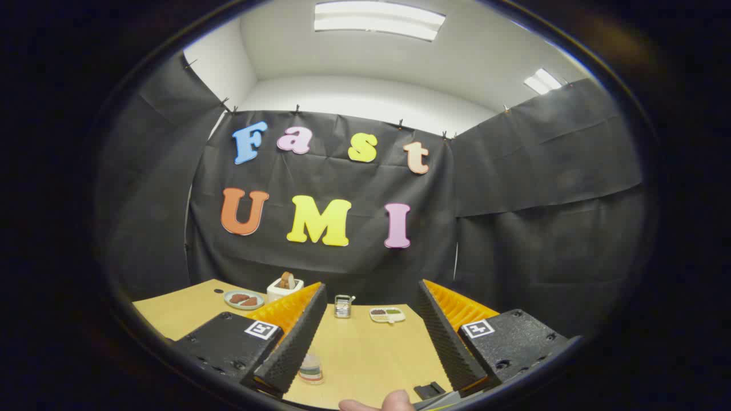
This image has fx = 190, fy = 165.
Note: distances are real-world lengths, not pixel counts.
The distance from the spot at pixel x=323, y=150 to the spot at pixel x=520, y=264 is 138.6 centimetres.
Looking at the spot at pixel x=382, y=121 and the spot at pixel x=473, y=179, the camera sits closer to the spot at pixel x=473, y=179.
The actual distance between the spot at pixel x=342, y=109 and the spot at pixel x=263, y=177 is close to 92.6 centimetres.
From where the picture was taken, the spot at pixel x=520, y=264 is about 65.3 centimetres away.
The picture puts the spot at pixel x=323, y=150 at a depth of 116.8 centimetres.
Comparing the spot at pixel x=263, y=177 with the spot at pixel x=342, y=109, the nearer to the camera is the spot at pixel x=263, y=177.
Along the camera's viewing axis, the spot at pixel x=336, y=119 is 126.3 centimetres out.
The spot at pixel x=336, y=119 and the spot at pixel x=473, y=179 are 111.0 centimetres apart.
